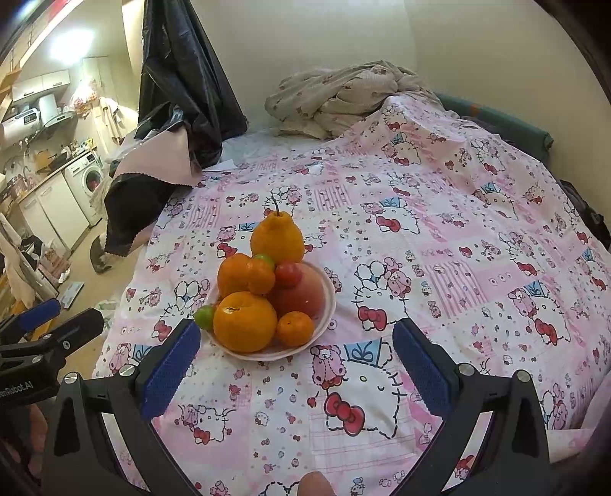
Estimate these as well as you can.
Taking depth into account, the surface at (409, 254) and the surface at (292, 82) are 1131 mm apart.
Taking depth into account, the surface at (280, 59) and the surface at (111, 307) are 1735 mm apart.
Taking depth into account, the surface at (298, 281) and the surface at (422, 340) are 223 mm apart.
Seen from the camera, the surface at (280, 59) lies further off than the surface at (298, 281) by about 898 mm.
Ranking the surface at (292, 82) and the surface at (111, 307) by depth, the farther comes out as the surface at (292, 82).
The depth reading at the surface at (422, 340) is 86 mm.
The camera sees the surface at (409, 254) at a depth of 378 mm.
